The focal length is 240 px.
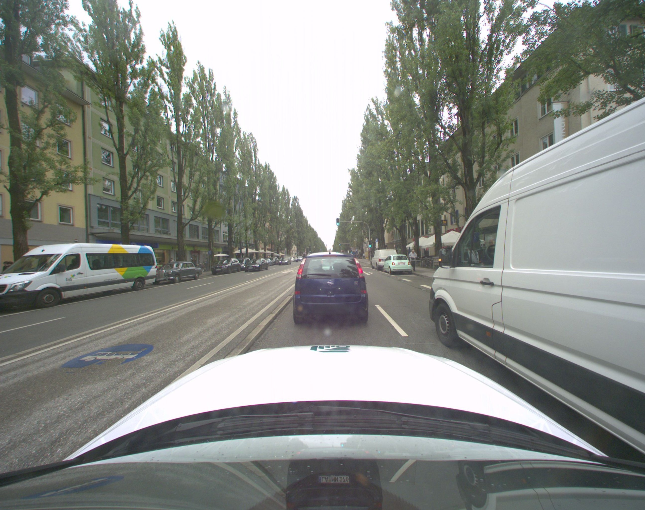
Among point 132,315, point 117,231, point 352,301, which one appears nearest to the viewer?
point 352,301

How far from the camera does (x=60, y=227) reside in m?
20.0

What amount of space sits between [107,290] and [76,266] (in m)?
1.76

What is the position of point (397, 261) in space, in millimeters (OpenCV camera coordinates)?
(5225, 571, 17858)

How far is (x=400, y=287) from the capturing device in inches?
429

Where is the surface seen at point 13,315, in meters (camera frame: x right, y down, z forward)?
(-10.53, 2.04, 8.11)

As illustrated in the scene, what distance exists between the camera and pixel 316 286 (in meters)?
5.08

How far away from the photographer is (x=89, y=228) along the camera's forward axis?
2234 cm

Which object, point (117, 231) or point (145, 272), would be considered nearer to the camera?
point (145, 272)

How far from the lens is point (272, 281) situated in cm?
1356

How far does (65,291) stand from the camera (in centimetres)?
983

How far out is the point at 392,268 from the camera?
17739 millimetres

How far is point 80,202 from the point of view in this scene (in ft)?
71.0

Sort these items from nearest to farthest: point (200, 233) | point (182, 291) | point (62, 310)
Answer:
1. point (62, 310)
2. point (182, 291)
3. point (200, 233)

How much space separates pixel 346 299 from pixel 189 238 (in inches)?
1418

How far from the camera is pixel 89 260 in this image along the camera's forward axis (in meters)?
10.9

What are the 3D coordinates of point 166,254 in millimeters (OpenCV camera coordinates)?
(-21966, 113, 33117)

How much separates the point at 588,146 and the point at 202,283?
1791 cm

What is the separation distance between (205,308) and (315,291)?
12.0ft

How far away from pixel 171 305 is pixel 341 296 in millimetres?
5761

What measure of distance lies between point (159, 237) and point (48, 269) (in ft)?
69.7

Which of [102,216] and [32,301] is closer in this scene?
[32,301]

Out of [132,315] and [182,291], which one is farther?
[182,291]
